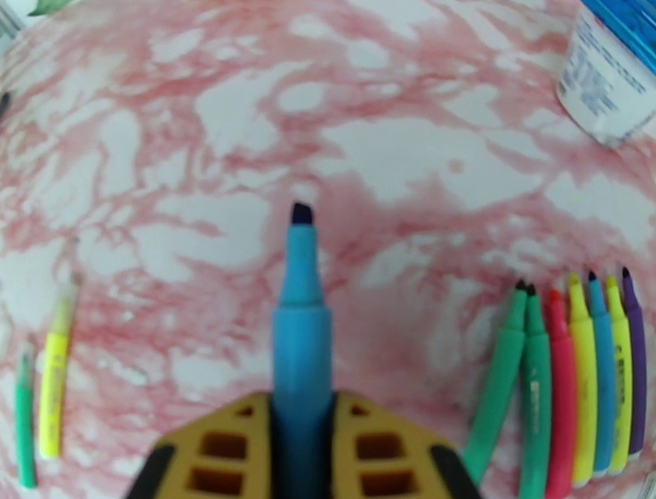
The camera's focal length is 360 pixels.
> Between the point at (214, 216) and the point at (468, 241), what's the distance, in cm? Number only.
13.7
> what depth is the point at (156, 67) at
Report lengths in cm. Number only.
23.5
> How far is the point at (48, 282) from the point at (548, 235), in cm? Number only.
32.5
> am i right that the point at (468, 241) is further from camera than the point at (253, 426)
Yes
